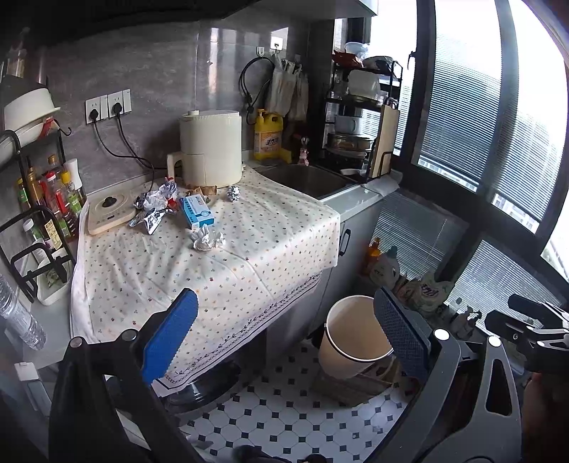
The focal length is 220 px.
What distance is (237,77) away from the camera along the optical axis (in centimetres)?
76.1

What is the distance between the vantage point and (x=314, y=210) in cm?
63.1

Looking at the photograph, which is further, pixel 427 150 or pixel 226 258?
pixel 427 150

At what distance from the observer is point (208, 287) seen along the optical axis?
0.39 m

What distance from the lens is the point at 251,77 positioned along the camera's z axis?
0.80 m

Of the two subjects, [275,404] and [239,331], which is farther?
[275,404]

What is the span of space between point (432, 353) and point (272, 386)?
1.21m

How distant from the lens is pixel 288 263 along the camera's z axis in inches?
21.05

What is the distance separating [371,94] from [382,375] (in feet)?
3.87

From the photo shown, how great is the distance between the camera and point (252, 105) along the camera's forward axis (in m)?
0.86

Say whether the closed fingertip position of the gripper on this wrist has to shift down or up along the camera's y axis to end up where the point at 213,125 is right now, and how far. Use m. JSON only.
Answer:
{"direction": "up", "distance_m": 0.344}

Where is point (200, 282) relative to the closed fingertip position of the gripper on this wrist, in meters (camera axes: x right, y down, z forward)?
(-0.160, 0.068, 0.258)

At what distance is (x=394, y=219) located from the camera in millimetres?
1043

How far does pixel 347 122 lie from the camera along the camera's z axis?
0.89m

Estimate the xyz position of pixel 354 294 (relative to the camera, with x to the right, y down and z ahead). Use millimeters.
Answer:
(427, 402, 1256)

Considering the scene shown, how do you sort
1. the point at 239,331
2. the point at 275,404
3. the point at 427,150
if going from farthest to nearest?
the point at 275,404 → the point at 427,150 → the point at 239,331

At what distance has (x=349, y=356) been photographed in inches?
19.54

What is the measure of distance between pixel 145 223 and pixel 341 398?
1.14m

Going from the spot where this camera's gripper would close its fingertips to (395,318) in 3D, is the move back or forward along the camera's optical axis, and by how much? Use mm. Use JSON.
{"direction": "back", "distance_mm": 45}

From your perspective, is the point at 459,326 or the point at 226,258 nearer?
the point at 226,258

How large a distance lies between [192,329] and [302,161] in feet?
2.44

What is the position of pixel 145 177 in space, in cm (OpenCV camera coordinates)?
(-53.8, -19.6, 71.4)

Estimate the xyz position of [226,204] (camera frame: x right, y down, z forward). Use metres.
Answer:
(-0.172, -0.071, 0.637)

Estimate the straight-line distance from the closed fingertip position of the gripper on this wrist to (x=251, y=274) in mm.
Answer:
338

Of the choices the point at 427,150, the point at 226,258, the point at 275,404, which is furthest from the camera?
the point at 275,404

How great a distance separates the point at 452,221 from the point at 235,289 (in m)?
0.97

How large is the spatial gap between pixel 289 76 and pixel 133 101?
67.9cm
